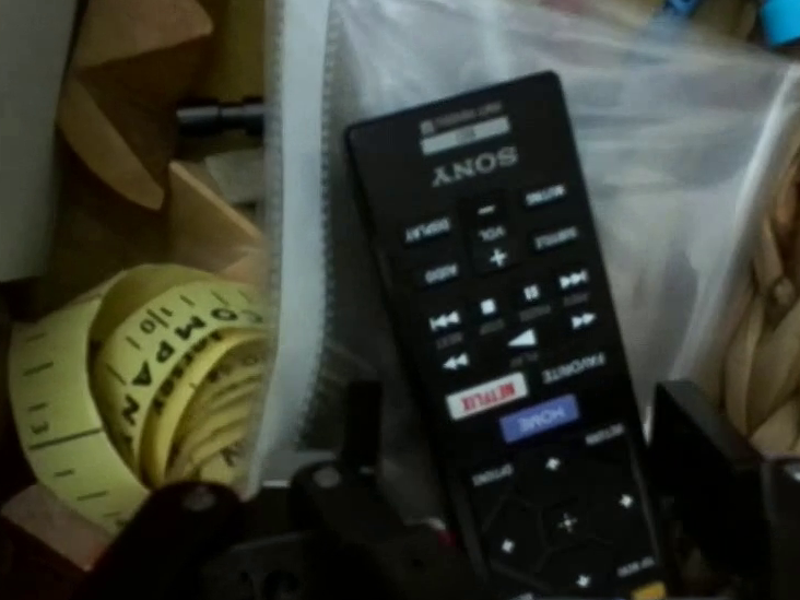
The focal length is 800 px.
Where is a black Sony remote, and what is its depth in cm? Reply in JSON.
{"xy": [468, 169], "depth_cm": 14.9}
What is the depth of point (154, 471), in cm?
13.5
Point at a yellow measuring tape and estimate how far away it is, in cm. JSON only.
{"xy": [137, 366], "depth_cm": 14.0}
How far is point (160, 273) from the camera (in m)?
0.16
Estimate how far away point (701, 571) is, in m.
0.17
